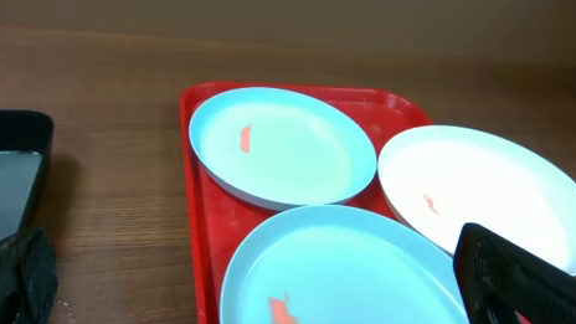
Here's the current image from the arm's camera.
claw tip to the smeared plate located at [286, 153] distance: 31.5 centimeters
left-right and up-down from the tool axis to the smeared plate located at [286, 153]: right by 3.2 centimeters, down by 15.2 centimeters
